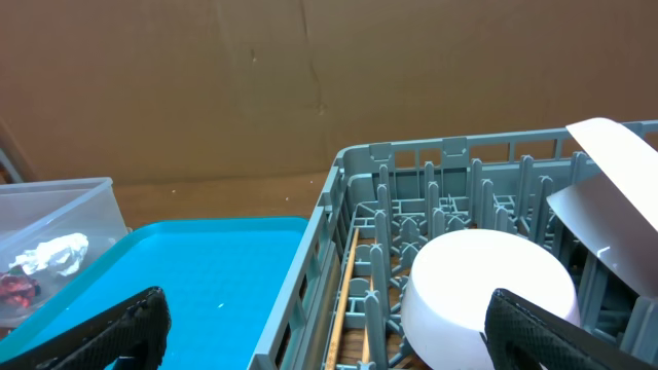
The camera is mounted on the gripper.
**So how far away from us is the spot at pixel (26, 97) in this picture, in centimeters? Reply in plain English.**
The depth of the spot at pixel (26, 97) is 71 cm.

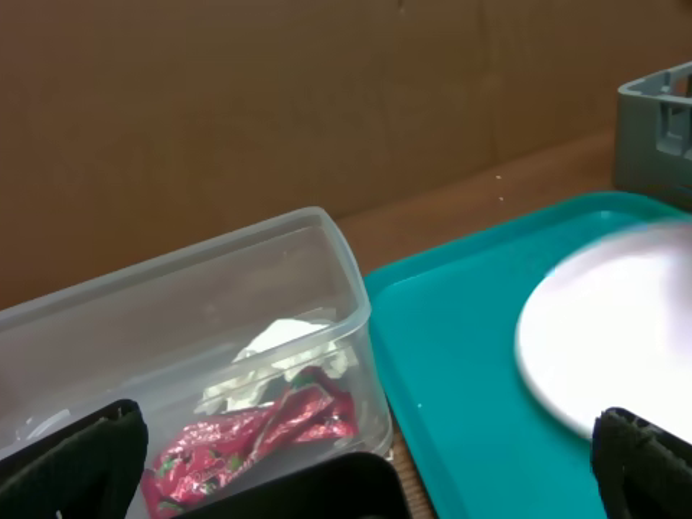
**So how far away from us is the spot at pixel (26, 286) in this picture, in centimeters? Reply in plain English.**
The depth of the spot at pixel (26, 286) is 60 cm.

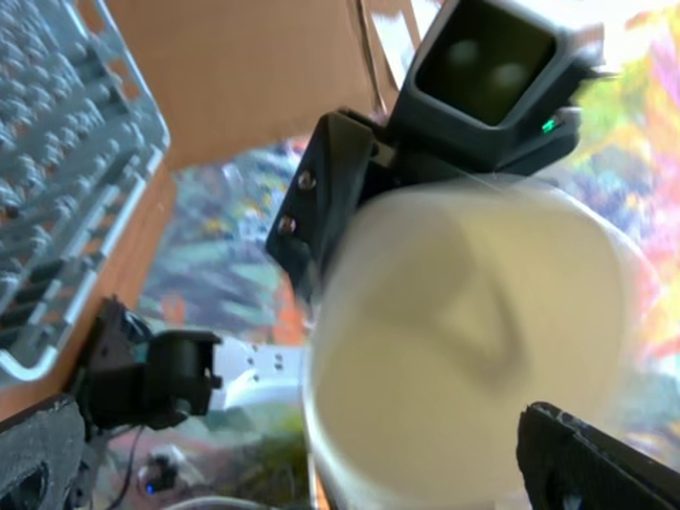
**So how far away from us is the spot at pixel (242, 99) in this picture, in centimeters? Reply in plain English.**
The depth of the spot at pixel (242, 99) is 84 cm.

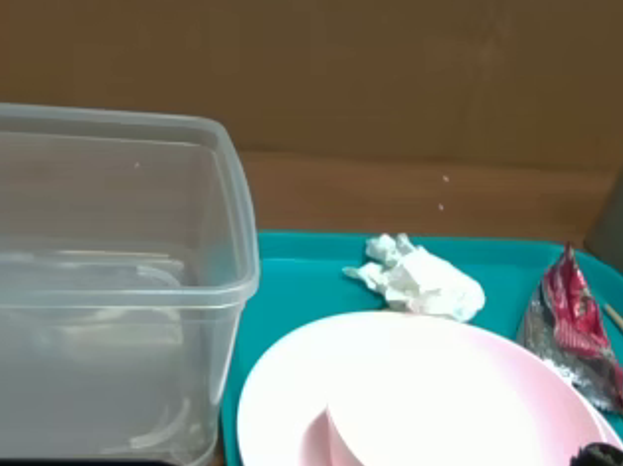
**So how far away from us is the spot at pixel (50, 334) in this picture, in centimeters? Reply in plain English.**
The depth of the spot at pixel (50, 334) is 24 cm.

